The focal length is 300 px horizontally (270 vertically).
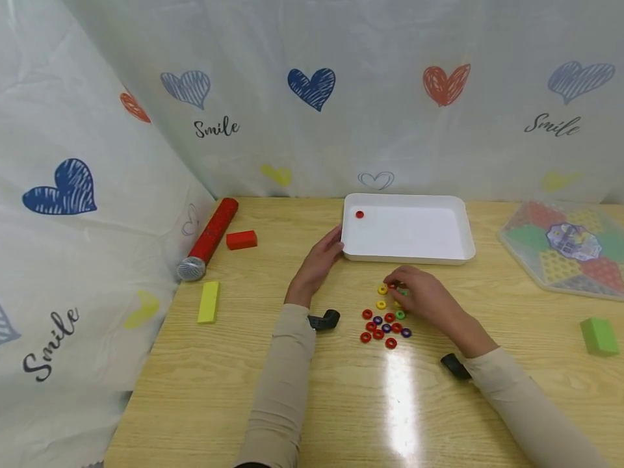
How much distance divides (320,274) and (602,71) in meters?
0.56

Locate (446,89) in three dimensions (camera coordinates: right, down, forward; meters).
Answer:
(0.216, -0.256, 0.465)

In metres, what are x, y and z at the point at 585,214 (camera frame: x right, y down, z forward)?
(0.621, -0.049, 0.633)

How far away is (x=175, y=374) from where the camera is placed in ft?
1.73

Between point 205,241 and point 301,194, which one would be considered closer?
point 205,241

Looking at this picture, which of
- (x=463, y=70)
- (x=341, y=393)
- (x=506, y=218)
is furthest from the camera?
(x=506, y=218)

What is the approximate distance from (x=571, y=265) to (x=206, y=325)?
2.378ft

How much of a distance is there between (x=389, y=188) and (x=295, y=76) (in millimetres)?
335

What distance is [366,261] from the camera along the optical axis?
0.62 meters

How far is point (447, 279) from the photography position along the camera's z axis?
0.58 m

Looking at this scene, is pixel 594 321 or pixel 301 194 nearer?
pixel 594 321

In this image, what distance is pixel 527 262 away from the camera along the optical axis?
22.74 inches

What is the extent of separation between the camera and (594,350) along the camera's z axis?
467 millimetres

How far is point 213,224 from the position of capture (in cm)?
68.8

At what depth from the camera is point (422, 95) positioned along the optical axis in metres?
0.47

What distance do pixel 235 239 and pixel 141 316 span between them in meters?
0.23

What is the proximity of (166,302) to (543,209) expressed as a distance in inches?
32.94

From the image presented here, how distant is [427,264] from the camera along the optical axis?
60.4cm

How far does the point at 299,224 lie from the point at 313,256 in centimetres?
17.0

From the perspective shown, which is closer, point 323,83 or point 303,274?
point 323,83

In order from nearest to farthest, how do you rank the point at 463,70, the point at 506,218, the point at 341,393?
the point at 463,70 → the point at 341,393 → the point at 506,218

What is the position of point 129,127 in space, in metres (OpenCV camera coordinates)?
(-0.270, -0.177, 0.477)

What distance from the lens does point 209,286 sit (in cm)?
61.4
